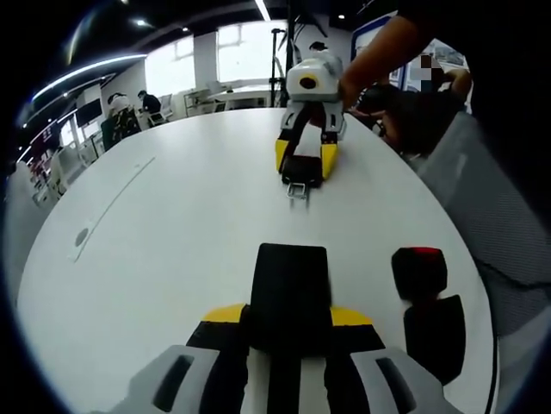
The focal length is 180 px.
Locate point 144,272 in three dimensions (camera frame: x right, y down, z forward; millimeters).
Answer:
(-137, 52, 137)

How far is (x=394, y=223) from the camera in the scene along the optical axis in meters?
0.191

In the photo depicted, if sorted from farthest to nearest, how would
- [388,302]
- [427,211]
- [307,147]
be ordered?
1. [307,147]
2. [427,211]
3. [388,302]

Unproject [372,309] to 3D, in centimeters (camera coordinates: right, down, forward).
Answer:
(7.3, 7.3, 12.4)

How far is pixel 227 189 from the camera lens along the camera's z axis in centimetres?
22.8

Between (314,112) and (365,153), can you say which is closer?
(314,112)

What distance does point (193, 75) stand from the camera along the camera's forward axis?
9.177 feet

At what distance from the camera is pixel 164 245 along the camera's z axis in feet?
0.529

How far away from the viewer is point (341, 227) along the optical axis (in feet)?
0.610

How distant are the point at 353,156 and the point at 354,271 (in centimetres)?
23.9

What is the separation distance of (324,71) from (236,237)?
0.789ft

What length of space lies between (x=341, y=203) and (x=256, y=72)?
442.2 cm

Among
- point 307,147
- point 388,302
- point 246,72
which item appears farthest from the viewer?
point 246,72

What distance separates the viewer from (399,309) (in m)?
0.121

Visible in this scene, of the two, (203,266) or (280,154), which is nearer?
(203,266)

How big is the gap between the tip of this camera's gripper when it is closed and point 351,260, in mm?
77

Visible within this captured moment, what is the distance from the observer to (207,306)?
0.405 feet

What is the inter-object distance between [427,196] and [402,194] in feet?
0.210

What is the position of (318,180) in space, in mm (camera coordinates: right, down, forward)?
(46, -49, 225)

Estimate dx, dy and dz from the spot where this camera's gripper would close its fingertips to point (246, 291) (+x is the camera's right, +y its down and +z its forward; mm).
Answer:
(-32, -2, 20)

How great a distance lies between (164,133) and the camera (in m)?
0.477

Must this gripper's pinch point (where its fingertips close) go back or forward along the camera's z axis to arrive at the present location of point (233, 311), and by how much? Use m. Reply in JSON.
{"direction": "back", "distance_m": 0.024}

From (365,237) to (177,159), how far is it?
1.120 ft

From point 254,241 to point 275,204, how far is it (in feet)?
0.181

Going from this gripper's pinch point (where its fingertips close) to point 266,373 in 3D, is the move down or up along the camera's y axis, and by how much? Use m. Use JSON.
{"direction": "down", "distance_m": 0.046}

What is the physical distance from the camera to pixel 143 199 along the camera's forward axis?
21.4 centimetres
